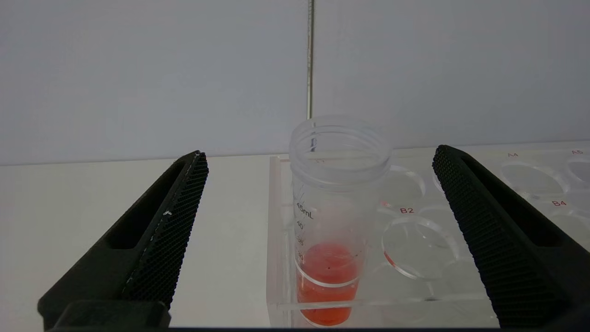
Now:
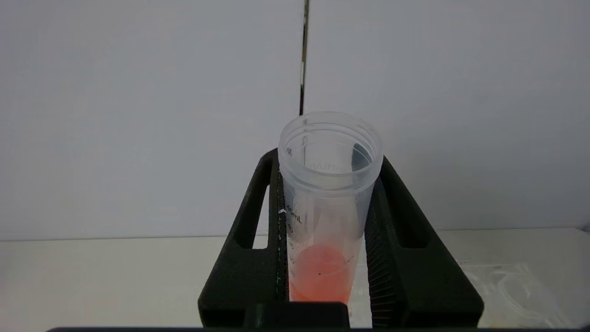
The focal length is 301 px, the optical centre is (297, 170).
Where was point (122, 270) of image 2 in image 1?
[72, 196]
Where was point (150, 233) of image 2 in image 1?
[113, 152]
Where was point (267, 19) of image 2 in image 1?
out of view
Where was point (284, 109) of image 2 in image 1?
out of view
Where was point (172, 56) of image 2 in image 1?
out of view
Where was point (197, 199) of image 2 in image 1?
[168, 93]
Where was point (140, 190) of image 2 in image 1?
[86, 79]
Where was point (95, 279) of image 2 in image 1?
[33, 206]
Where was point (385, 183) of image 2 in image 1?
on the gripper
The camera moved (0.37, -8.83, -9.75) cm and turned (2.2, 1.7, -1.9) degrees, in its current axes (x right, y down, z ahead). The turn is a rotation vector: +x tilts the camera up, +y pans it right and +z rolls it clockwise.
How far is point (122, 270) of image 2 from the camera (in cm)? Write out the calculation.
In image 1: (72, 196)
Lens distortion: small
Corrected for the turn = (72, 196) rotated by (-2.2, -1.7, 1.9) degrees = (56, 201)
Shift in y = 201 - 270 = -69 px
Pixels from centre = 201 - 170 = 31 px
Depth = (focal length * move down - pixels from centre * move ahead) / shift = (301 * (-8.83) - 31 * (-9.75)) / (-69) = (-2657.83 - (-302.25)) / (-69) = -2355.58 / (-69) = 34.1 cm
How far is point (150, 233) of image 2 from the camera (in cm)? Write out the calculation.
In image 1: (113, 152)
Lens distortion: small
Corrected for the turn = (113, 152) rotated by (-2.2, -1.7, 1.9) degrees = (101, 157)
Shift in y = 157 - 233 = -76 px
Pixels from centre = 157 - 170 = -13 px
Depth = (focal length * move down - pixels from centre * move ahead) / shift = (301 * (-8.83) - (-13) * (-9.75)) / (-76) = (-2657.83 - 126.75) / (-76) = -2784.58 / (-76) = 36.6 cm
